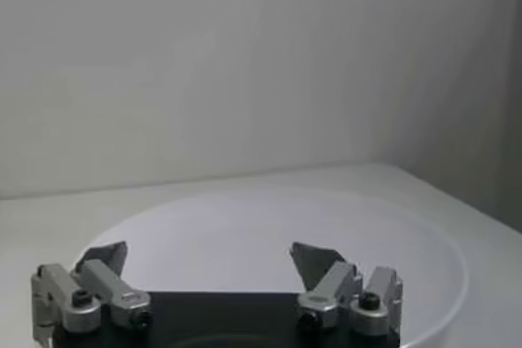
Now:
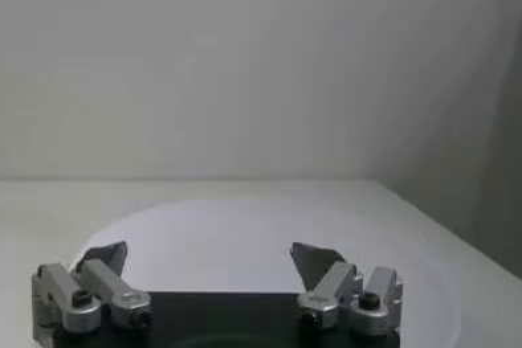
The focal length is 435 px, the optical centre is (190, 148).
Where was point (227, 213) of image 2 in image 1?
[232, 205]
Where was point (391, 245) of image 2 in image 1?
[399, 219]
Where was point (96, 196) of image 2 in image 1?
[105, 203]
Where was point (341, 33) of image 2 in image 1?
[333, 16]
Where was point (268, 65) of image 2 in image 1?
[263, 56]
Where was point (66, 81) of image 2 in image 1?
[66, 93]
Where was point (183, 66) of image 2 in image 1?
[179, 67]
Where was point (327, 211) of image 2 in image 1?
[334, 192]
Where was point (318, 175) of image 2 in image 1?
[327, 161]
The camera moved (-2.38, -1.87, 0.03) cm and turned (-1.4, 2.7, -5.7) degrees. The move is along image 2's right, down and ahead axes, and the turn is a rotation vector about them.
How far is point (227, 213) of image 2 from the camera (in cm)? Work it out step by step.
In image 1: (232, 205)
Lens distortion: small
Corrected for the turn = (232, 205) rotated by (1.4, -2.7, 5.7) degrees = (206, 197)
Parallax in x = 206 - 227 = -21 px
Pixels from centre = 206 - 190 = 16 px
Depth = (focal length * move right - pixels from centre * move ahead) / parallax = (435 * (-2.38) - 16 * 0.03) / (-21) = (-1035.3 - 0.48) / (-21) = -1035.78 / (-21) = 49.3 cm
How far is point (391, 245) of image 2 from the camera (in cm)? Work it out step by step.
In image 1: (399, 219)
Lens distortion: small
Corrected for the turn = (399, 219) rotated by (1.4, -2.7, 5.7) degrees = (366, 226)
Parallax in x = 366 - 391 = -25 px
Pixels from centre = 366 - 190 = 176 px
Depth = (focal length * move right - pixels from centre * move ahead) / parallax = (435 * (-2.38) - 176 * 0.03) / (-25) = (-1035.3 - 5.28) / (-25) = -1040.58 / (-25) = 41.6 cm
